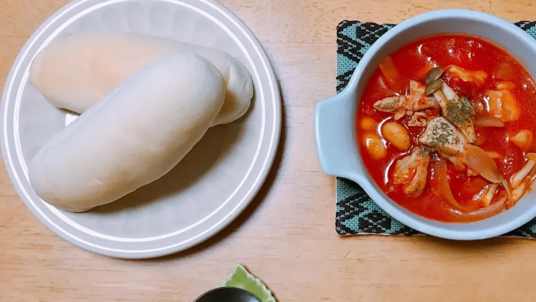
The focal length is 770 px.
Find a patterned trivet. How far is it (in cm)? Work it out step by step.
Pixel: (349, 191)
Edge pixels: (377, 24), (411, 234)
Apparent size = sqrt((411 - 377)^2 + (234 - 24)^2) = 213 px
True size: about 12.0 cm
Distance from the camera = focal length * true size / apparent size = 770 * 12.0 / 213 = 43.4 cm
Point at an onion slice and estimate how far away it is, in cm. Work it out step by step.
Pixel: (481, 211)
Edge pixels: (456, 217), (505, 205)
Apparent size = sqrt((505 - 456)^2 + (217 - 205)^2) = 50 px
True size: about 2.6 cm
Distance from the camera = focal length * true size / apparent size = 770 * 2.6 / 50 = 40.0 cm
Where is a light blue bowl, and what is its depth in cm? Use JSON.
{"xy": [490, 30], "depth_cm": 39.3}
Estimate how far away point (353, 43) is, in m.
0.445
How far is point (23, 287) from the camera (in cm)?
44.4
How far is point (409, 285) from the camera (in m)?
0.439
